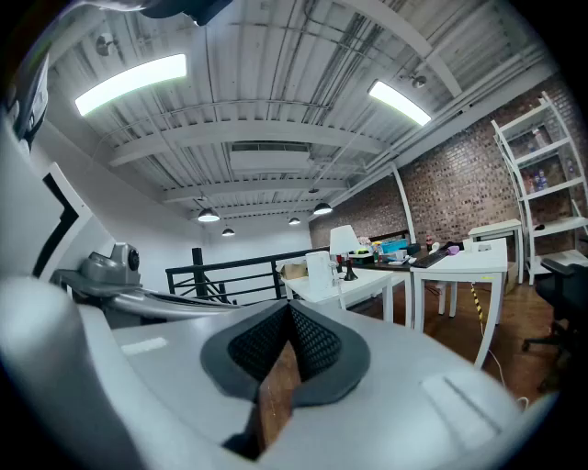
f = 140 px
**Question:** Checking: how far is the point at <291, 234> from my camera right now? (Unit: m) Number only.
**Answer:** 5.834

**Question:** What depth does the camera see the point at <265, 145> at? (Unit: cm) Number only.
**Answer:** 211.6

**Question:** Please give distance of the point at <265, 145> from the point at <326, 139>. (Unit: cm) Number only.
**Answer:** 104.5

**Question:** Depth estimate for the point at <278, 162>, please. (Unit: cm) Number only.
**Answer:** 247.2

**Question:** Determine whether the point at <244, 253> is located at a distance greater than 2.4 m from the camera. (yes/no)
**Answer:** Yes

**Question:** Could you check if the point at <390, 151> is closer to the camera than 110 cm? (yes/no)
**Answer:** No

